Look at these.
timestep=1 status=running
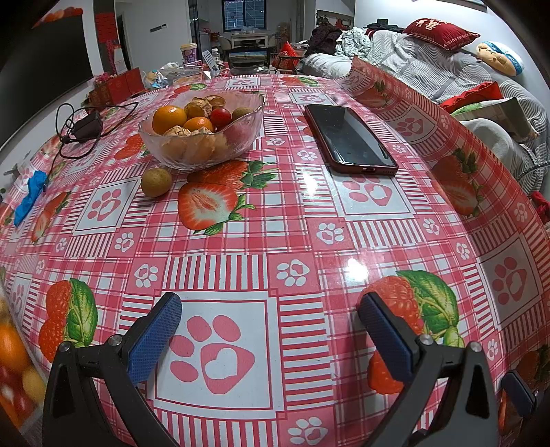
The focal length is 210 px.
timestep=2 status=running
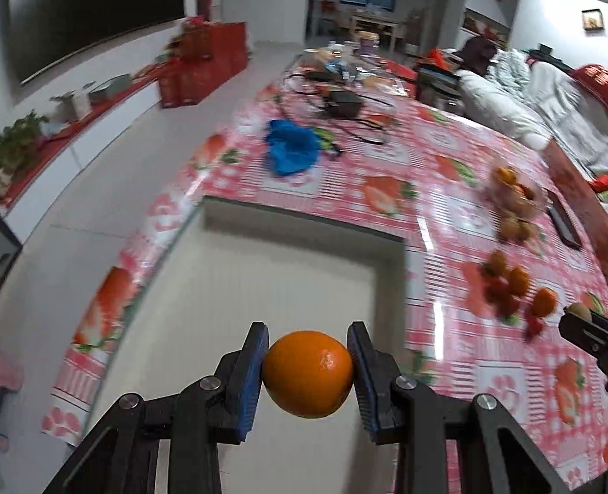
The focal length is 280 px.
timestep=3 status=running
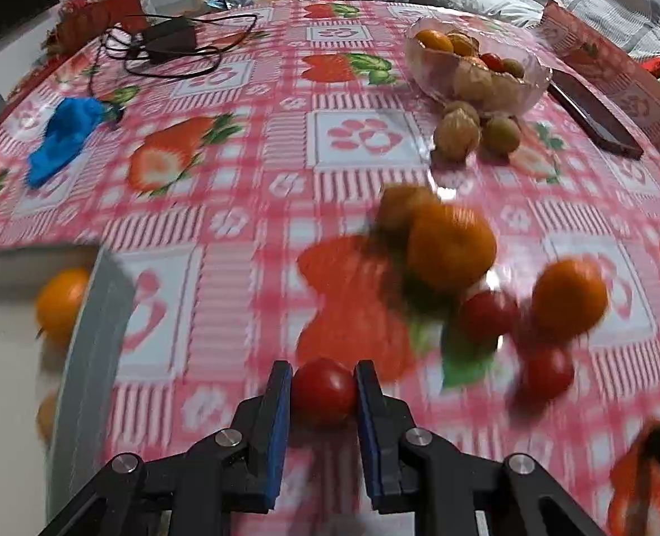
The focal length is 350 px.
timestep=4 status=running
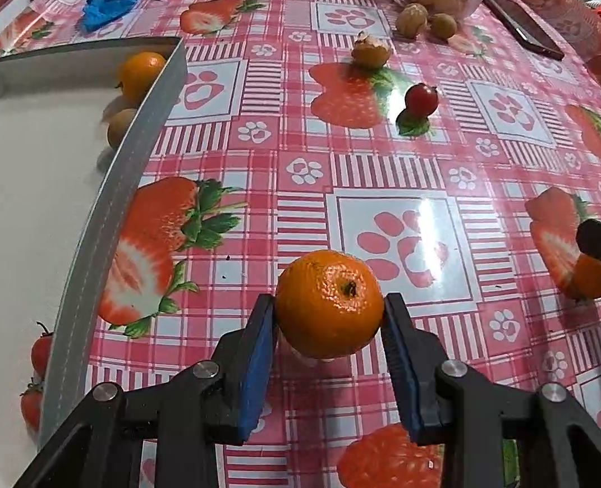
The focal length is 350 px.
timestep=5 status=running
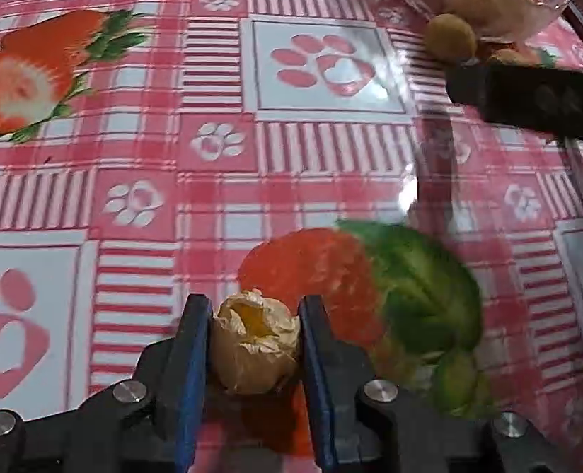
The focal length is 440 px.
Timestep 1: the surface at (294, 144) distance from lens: 20.5 centimeters
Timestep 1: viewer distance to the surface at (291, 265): 12.6 centimeters
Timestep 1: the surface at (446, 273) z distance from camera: 11.6 centimeters
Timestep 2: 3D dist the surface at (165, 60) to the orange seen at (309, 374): 275.3 centimeters
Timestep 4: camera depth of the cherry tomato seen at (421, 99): 20.0 centimeters
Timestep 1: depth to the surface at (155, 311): 8.4 centimeters
